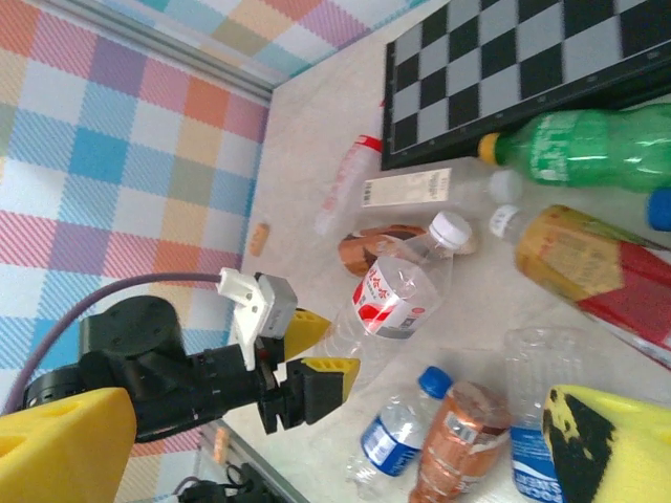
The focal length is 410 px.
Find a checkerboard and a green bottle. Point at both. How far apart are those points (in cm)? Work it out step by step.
Checkerboard: pixel (483, 65), depth ≈ 41.0 cm
Green bottle: pixel (574, 147), depth ≈ 30.8 cm
Gap across the image ≈ 11.2 cm
Depth gap = 41.0 - 30.8 = 10.2 cm
Total distance = √(gap across the image² + depth gap²) = √(11.2² + 10.2²) = 15.1 cm
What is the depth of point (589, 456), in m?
0.078
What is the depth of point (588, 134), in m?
0.302
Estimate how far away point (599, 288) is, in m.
0.272
